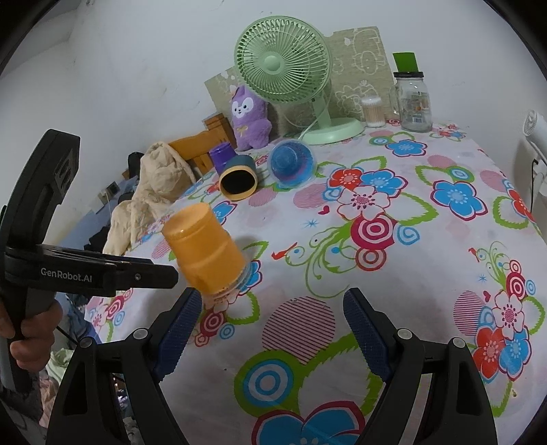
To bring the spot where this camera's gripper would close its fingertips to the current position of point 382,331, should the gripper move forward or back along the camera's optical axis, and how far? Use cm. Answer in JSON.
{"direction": "back", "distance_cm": 5.7}

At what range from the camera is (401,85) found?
0.301 metres

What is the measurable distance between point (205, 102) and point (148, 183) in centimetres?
40.8

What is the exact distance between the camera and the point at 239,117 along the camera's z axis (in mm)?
558

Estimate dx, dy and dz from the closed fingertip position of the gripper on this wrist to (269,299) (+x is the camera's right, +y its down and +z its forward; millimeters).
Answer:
(-3, 22, 57)

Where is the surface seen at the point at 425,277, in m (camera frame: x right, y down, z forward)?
(0.127, 0.036, 0.138)

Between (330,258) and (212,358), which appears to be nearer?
(212,358)

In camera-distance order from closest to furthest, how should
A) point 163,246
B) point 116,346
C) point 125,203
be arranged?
point 116,346 → point 163,246 → point 125,203

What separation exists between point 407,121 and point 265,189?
0.359 m

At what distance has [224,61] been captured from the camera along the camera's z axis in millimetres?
511

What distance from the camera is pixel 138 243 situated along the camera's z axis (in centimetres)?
41.0

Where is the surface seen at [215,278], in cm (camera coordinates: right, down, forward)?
(-5.2, 4.1, 18.8)

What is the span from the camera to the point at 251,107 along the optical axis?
53.4cm

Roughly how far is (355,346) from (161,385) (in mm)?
178

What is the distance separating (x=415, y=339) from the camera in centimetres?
6.3

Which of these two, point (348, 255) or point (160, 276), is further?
point (348, 255)

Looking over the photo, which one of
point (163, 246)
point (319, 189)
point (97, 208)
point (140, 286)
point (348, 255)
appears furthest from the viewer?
point (97, 208)

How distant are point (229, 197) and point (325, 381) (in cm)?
31.7

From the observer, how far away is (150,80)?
24.68 inches

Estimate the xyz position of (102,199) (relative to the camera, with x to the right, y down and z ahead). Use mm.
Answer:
(-1103, -225, 1027)

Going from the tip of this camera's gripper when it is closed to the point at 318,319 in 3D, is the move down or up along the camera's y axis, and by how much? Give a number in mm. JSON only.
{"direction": "down", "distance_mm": 30}

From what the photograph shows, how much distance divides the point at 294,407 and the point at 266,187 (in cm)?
32.4

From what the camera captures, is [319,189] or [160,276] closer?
[160,276]

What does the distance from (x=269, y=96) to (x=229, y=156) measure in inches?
6.69

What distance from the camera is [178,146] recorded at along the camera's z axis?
797mm

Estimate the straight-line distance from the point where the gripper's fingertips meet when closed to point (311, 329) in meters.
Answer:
0.051

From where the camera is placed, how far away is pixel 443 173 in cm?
21.9
